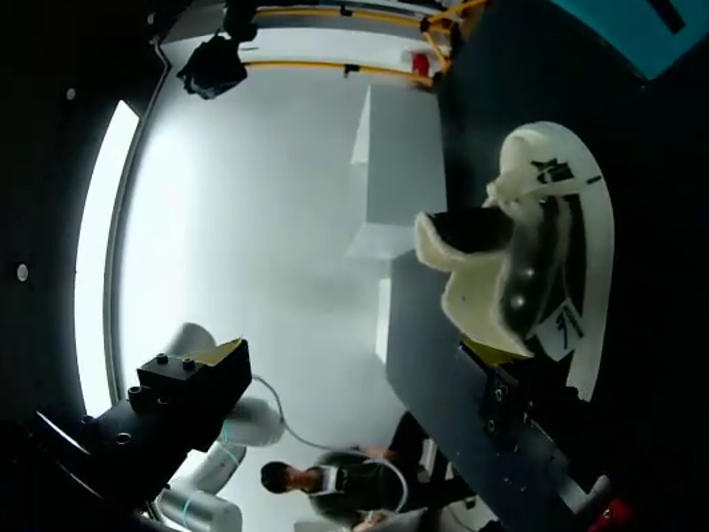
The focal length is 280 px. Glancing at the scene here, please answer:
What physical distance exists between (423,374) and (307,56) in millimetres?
2432

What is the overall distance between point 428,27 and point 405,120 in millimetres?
1658

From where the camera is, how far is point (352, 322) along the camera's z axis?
1696mm

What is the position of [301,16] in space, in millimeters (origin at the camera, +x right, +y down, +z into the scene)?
(-401, -1865, 1474)

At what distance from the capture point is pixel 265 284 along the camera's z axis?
1652 mm

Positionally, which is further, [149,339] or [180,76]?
[149,339]

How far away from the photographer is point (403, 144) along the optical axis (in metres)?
0.457

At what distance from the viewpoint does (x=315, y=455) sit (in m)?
1.583

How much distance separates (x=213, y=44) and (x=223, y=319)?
64.08 inches

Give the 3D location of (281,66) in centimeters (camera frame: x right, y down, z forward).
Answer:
(-39.1, -105.8, 119.0)

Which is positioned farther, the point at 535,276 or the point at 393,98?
the point at 393,98

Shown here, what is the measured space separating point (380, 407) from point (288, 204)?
1429 millimetres

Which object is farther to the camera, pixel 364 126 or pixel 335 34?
pixel 335 34

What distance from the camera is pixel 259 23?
144.9 cm

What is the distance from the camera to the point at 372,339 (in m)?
1.701

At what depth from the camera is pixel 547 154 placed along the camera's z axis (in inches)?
6.14

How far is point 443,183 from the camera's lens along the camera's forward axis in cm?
46.1

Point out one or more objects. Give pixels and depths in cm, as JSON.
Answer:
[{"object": "shoe", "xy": [535, 263], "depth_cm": 14.8}]
